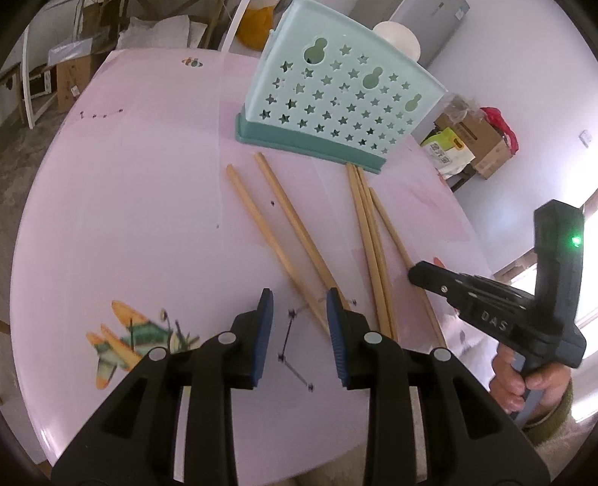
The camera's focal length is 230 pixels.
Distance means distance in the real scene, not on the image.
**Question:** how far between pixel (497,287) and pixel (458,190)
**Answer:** I'd say 163.4cm.

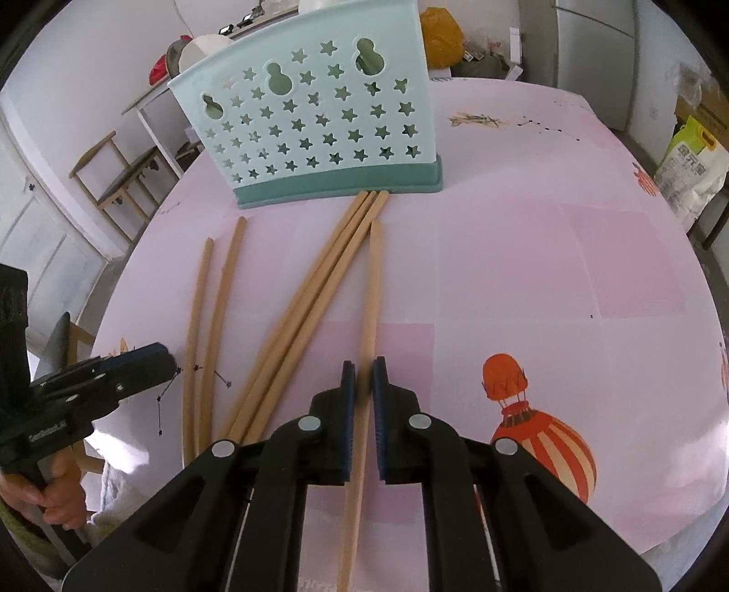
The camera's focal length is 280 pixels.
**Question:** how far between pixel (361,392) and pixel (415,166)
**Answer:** I'd say 15.3cm.

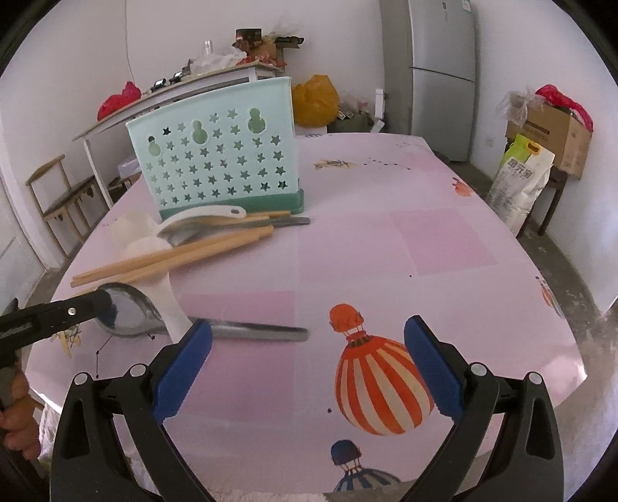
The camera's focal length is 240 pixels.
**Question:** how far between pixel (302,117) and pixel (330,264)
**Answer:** I'd say 165.8cm.

